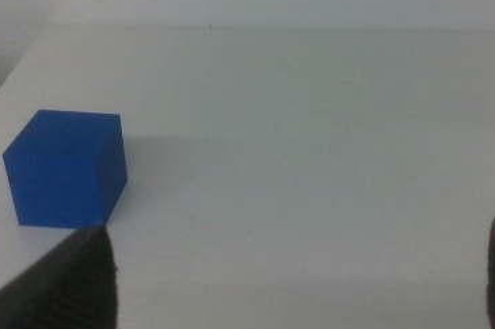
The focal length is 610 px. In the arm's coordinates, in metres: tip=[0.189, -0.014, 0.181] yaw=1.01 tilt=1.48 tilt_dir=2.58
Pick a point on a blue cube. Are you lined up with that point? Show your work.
Blue cube: pixel (65, 152)
Where the gripper would land if it went straight down: below the image
Error right in the image ≈ -0.124 m
Error up in the image ≈ 0.205 m
Image right, in the arm's axes = (cos(yaw), sin(yaw)) = (cos(1.01), sin(1.01)) = (0.532, 0.847)
Image up, in the arm's axes = (-sin(yaw), cos(yaw)) = (-0.847, 0.532)
Move = error right × image right + error up × image up = -0.124 × (0.532, 0.847) + 0.205 × (-0.847, 0.532) = (-0.240, 0.004) m
Goal = tip + move = (0.189, -0.014) + (-0.240, 0.004) = (-0.051, -0.010) m
Length of the move = √((-0.240)² + 0.004²) = 0.240 m
Lined up (within 0.02 m)? 0.240 ≥ 0.02, so no
